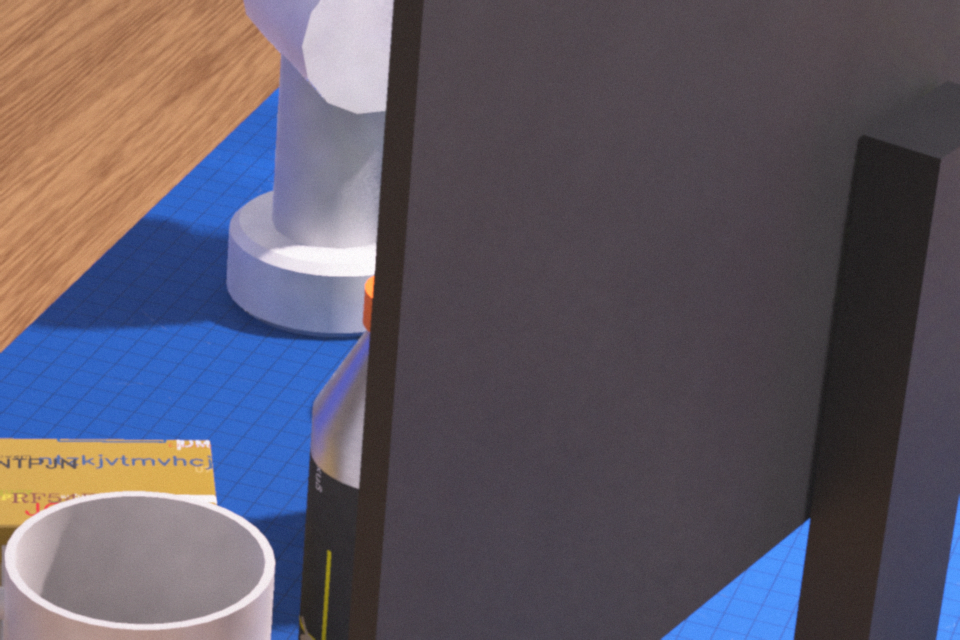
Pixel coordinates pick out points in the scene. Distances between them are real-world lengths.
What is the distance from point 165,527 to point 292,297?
1.059 ft

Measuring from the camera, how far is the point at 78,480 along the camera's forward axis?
118.2 cm

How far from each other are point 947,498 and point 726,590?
241 millimetres

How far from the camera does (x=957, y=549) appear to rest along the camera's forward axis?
1.342 metres

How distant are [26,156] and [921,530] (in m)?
2.148

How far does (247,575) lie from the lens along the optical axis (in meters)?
1.128

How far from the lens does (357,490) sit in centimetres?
116.0

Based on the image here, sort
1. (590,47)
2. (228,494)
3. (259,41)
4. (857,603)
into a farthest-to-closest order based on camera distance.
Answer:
(259,41)
(228,494)
(857,603)
(590,47)

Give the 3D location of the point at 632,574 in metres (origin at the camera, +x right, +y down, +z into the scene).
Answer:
(0.042, 0.070, 0.947)

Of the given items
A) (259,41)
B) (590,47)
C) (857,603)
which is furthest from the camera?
(259,41)

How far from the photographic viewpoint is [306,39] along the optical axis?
1.396 m

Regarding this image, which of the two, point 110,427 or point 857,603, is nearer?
point 857,603

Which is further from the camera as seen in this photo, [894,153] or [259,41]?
[259,41]

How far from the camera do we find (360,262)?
145.1 centimetres

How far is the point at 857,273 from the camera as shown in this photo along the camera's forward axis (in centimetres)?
100.4

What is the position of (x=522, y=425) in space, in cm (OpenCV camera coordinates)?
(1.1, 2.7, 86.1)

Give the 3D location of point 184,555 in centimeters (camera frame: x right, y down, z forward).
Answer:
(-9.9, 7.9, 114.4)

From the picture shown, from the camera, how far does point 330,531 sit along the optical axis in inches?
46.20

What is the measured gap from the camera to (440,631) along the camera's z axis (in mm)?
858

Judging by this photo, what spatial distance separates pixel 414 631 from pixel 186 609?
0.319m

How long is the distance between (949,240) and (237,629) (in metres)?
0.258

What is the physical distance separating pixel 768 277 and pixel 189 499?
0.257 meters

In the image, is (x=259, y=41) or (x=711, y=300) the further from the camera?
(x=259, y=41)
